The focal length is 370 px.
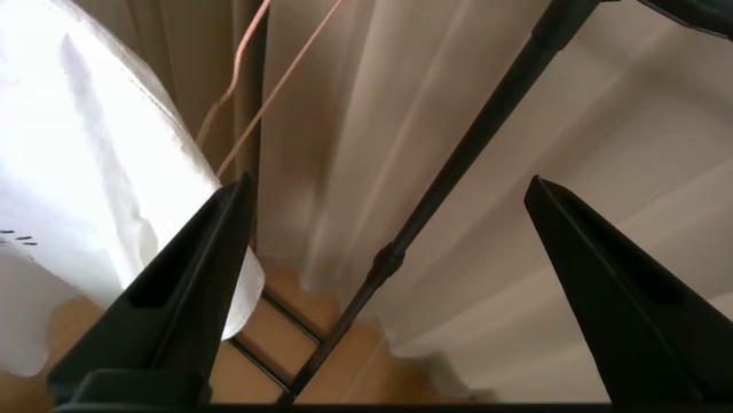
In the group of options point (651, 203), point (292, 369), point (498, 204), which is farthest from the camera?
point (292, 369)

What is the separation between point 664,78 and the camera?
0.353 meters

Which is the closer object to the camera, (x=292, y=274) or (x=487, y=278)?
(x=487, y=278)

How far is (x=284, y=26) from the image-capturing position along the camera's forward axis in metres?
0.623

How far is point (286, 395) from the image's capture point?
1.043 m

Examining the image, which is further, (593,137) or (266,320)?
(266,320)

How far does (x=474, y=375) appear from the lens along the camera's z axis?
0.997 m

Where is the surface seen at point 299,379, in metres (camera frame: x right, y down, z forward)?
(-0.190, 0.491, 1.063)

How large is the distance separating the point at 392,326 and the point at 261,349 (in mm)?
406

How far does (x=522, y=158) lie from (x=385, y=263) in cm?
25.0

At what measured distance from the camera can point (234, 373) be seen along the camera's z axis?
1053 mm

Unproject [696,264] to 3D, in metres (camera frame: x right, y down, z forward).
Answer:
(0.413, 0.068, 0.453)

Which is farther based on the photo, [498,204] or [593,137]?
[498,204]

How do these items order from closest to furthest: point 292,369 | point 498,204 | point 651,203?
point 651,203
point 498,204
point 292,369

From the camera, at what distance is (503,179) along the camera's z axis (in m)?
0.569

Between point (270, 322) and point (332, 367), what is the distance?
0.238 meters

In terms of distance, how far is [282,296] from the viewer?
4.146 feet

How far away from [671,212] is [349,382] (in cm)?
97.7

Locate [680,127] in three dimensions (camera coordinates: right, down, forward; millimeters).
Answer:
(319, -82, 367)

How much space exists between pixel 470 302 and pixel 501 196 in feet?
0.970

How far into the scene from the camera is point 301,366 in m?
1.121

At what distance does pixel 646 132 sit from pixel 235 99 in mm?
768

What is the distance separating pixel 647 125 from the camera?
0.388 meters
